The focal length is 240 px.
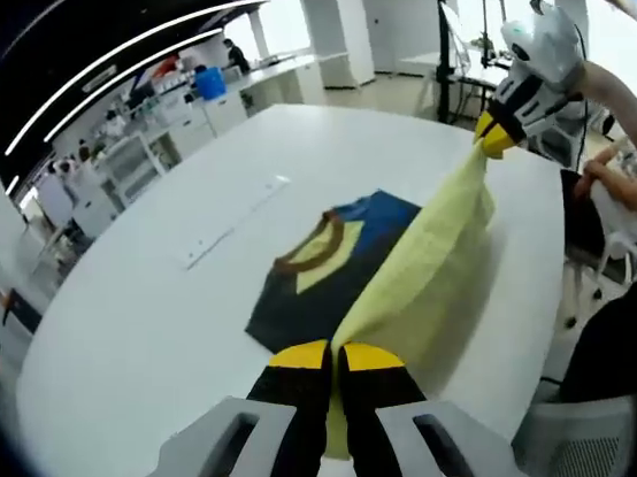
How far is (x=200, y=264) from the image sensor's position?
16.76 inches

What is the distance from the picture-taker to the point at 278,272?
14.40 inches

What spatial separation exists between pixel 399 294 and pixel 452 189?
0.387ft

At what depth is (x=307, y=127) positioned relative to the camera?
0.75m

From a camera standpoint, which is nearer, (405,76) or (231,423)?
(231,423)

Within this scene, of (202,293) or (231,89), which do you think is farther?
(231,89)

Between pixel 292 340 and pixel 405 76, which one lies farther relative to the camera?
pixel 405 76

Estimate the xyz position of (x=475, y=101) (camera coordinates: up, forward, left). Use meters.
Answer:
(1.543, 1.989, -1.722)

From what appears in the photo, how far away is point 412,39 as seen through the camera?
315.1 centimetres

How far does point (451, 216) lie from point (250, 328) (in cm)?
28.2

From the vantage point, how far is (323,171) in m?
0.54

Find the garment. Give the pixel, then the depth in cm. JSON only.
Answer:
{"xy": [358, 263], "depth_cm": 34.2}

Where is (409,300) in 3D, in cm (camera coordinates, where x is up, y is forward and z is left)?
(-3.6, 13.2, -5.3)

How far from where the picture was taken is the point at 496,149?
8.14 inches

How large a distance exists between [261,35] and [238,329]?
6.32 metres

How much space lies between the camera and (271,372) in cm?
8.4

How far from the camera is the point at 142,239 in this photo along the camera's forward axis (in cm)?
55.0

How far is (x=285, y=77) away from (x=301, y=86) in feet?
0.85

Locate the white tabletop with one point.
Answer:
[129, 314]
